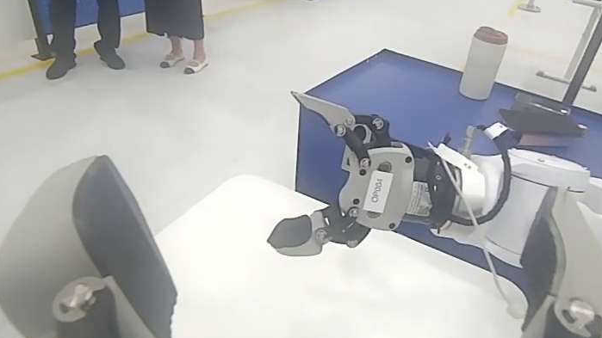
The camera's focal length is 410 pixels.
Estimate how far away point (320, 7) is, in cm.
455.8
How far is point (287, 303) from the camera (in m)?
0.618
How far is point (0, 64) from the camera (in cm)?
266.6
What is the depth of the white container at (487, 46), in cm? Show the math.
Physical size ~ 16.0 cm
Edges: (470, 98), (494, 29)
Size in pixels = sqrt((494 - 470)**2 + (98 - 29)**2) = 73 px
Depth = focal length * physical size / size in pixels = 410 * 16.0 / 73 = 89.9 cm
